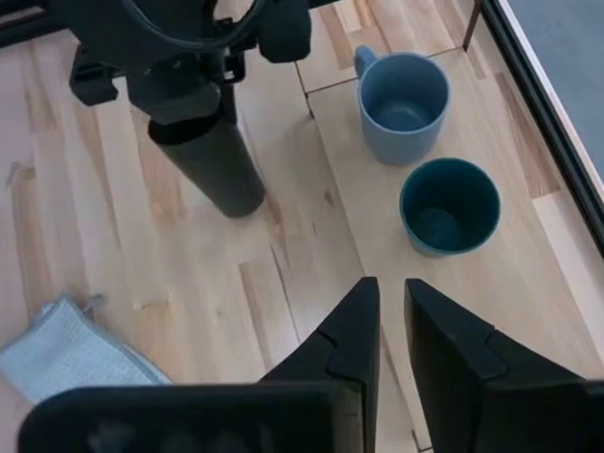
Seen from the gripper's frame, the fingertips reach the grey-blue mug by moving 37 mm right, 16 mm up and 389 mm forward.
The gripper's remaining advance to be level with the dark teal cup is 314 mm.
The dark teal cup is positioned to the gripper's right.
